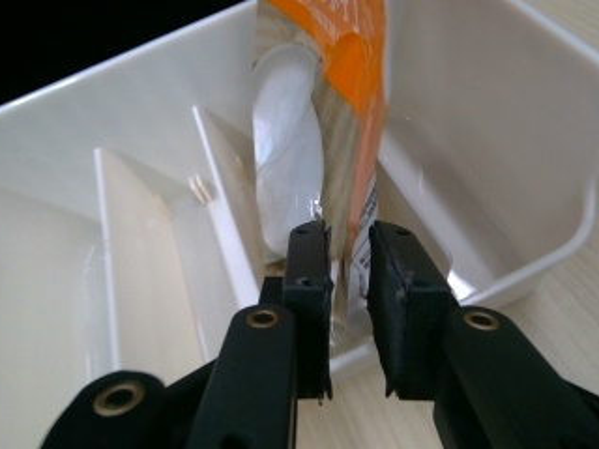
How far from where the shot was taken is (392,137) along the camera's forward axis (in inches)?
9.28

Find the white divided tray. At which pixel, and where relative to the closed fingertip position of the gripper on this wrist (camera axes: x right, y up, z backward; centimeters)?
(513, 141), offset (7.7, 4.1, -5.2)

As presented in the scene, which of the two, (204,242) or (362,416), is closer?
(362,416)

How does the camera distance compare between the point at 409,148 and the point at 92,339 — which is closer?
the point at 92,339

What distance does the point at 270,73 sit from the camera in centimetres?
16.3

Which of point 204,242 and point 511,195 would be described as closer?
point 511,195

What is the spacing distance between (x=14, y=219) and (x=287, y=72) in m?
0.15

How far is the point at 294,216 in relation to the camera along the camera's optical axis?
0.441 ft

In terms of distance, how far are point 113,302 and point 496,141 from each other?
16.7cm

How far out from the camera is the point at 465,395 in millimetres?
60

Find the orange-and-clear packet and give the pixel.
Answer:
(324, 122)

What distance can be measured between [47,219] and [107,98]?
0.249ft

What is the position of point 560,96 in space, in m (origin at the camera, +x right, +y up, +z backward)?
(0.085, 0.042, -0.130)

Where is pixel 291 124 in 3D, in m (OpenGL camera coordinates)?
(-0.003, 0.035, -0.144)

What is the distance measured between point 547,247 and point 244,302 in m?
0.14

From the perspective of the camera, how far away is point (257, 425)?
0.160ft

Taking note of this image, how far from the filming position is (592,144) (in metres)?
0.12

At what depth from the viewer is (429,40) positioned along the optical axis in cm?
19.0

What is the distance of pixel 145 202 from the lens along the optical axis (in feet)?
0.69
